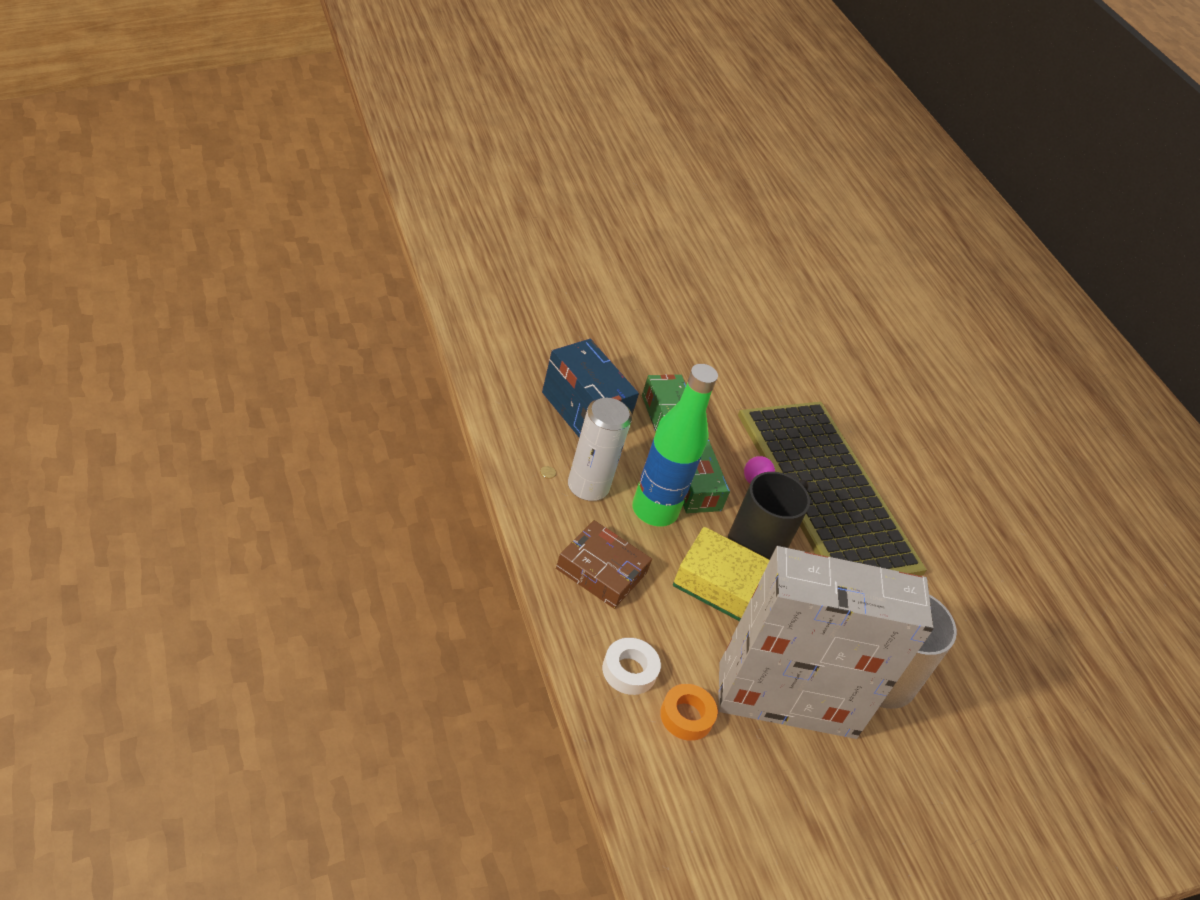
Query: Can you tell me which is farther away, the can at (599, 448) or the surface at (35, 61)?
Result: the surface at (35, 61)
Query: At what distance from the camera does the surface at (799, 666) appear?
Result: 1.21 meters
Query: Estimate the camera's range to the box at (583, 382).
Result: 1.49 meters
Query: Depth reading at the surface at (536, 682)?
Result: 2.27 meters
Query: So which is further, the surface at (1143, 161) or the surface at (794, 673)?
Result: the surface at (1143, 161)
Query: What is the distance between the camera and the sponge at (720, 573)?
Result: 1.37 meters
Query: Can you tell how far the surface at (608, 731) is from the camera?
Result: 1.24 meters
